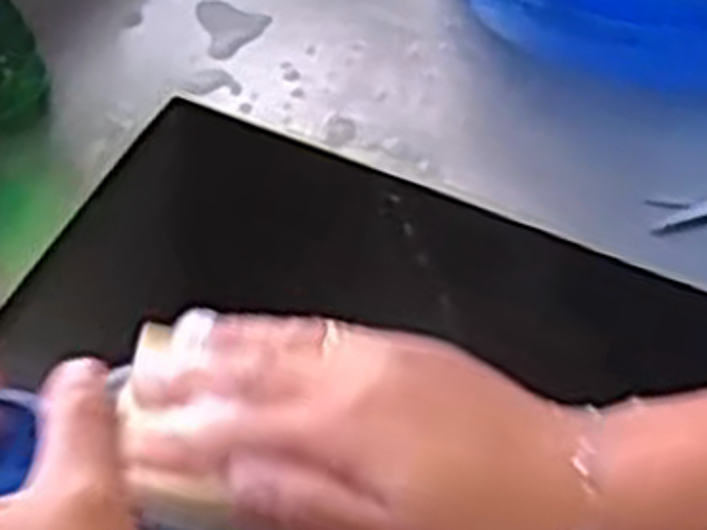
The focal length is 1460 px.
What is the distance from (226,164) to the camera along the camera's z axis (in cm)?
71.3

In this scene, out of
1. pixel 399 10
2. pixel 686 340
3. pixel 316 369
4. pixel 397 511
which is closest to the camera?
pixel 397 511

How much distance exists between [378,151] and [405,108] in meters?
0.030

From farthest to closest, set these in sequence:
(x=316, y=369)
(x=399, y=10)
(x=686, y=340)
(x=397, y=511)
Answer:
(x=399, y=10) > (x=686, y=340) > (x=316, y=369) > (x=397, y=511)

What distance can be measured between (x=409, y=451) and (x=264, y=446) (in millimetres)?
49

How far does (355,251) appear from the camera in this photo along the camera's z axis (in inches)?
28.66

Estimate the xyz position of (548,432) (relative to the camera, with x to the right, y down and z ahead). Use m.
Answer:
(0.059, 0.051, 0.444)

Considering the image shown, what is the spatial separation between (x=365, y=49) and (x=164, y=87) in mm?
98

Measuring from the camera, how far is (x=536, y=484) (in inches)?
16.82

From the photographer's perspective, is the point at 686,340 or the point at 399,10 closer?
the point at 686,340

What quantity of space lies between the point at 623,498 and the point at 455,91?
31.2 cm

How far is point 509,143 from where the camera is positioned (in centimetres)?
68.1

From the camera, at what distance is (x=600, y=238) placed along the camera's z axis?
64.2cm

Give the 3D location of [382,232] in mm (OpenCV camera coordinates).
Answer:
(14, -16, 718)

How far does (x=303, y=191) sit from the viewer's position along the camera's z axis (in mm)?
717

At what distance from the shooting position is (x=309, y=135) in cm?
69.4

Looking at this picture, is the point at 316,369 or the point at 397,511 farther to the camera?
the point at 316,369

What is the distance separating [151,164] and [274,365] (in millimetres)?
263

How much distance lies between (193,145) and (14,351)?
131 millimetres

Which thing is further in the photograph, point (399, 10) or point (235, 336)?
point (399, 10)

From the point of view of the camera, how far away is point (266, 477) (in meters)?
0.448

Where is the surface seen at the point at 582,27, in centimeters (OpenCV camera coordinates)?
(10.0, -10.4, 63.4)

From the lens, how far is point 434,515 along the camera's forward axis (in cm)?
42.7
